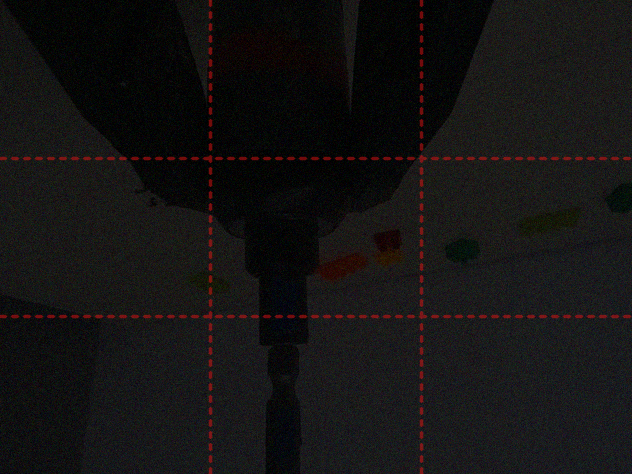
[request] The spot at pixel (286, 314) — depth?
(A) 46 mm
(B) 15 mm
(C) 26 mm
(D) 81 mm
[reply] (D)
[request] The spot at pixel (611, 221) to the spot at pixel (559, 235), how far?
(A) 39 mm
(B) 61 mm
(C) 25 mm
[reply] (B)
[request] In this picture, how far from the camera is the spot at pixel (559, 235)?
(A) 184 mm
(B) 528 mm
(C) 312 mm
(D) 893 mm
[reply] (B)
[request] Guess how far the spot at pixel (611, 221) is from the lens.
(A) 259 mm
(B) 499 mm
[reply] (B)
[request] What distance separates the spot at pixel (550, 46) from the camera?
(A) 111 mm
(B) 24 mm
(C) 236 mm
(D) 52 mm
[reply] (C)
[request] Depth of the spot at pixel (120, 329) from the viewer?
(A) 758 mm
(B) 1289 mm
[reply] (A)
